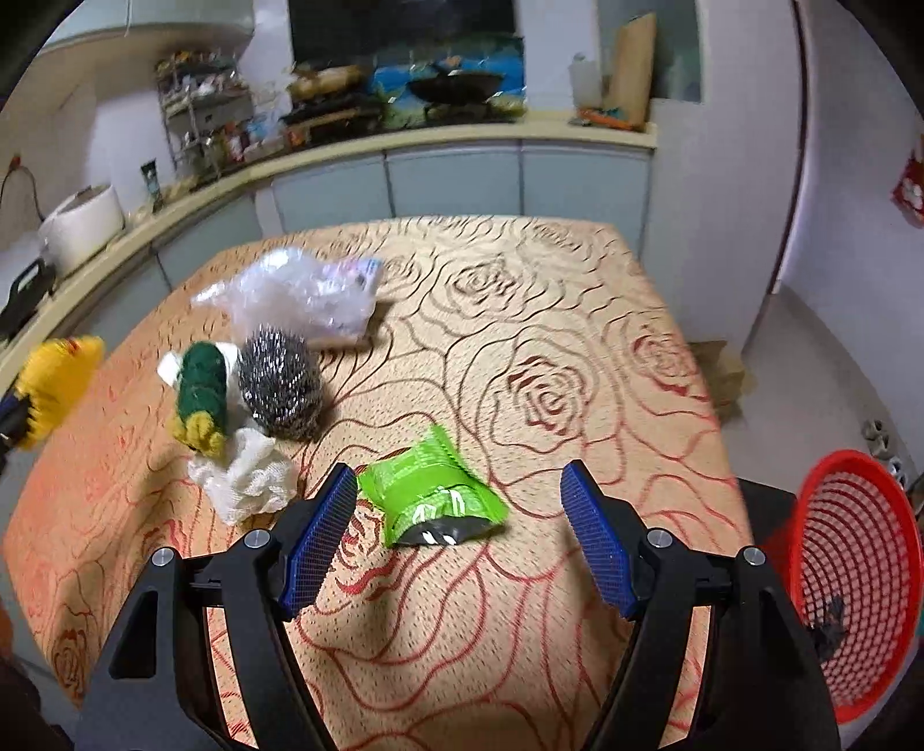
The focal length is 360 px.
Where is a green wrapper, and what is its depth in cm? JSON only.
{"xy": [431, 499], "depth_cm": 13.6}
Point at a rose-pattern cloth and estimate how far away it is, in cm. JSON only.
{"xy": [531, 337], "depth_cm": 24.5}
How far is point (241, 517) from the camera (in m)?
0.135
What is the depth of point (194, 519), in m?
0.152
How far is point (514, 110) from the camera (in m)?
1.092
